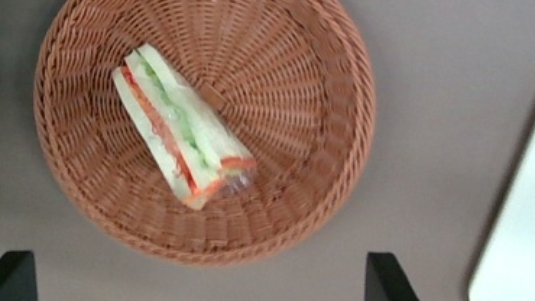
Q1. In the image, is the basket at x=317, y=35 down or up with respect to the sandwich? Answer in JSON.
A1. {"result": "up"}

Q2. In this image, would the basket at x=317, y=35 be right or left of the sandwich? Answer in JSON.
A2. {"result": "right"}

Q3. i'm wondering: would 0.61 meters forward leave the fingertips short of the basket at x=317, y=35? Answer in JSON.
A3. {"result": false}

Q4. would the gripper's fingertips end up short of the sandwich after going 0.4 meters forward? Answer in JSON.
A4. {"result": false}

